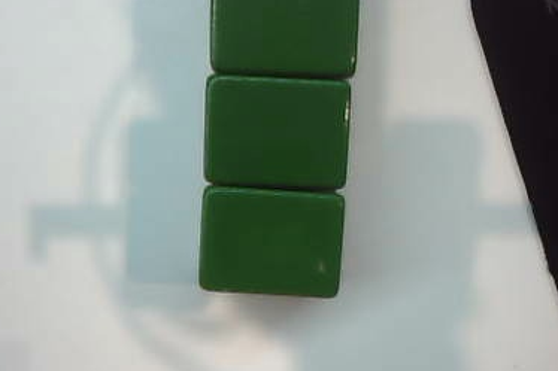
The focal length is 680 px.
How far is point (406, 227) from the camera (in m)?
0.251
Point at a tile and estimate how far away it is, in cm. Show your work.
Pixel: (267, 240)
Edge pixels: (201, 237), (340, 246)
Size in the image = √((340 - 201)² + (246 - 237)²) = 139 px
True size ≈ 4.2 cm
Distance = focal length · true size / size in the image = 680 · 4.2 / 139 = 20.5 cm
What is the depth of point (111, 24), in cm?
24.0
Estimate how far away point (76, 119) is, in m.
0.244
